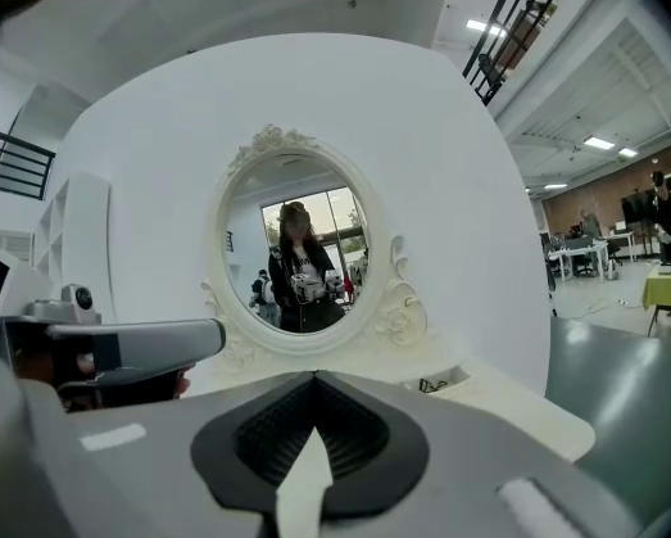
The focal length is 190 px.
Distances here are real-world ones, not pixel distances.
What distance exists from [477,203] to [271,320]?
749mm

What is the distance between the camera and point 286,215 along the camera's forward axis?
22.25 inches

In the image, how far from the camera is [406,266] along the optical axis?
522 millimetres

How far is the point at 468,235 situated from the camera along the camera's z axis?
537mm

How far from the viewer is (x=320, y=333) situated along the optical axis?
527 mm

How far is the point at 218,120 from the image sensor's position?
21.85 inches

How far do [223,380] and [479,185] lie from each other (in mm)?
1039

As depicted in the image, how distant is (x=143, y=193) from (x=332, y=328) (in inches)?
37.63

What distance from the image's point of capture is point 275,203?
0.566 m

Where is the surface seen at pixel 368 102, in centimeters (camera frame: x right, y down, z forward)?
(12.5, -56.9, 54.7)

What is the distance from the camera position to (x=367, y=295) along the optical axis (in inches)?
20.00

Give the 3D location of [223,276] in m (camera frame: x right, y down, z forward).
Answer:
(-0.338, 0.022, 0.531)

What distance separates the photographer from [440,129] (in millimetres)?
556

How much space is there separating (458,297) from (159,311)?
104.0 cm

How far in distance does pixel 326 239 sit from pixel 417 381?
0.439 m

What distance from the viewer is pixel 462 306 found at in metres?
0.525

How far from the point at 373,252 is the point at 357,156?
291 mm

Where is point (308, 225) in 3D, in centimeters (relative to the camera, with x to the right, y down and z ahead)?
(-7.9, -13.0, 56.3)
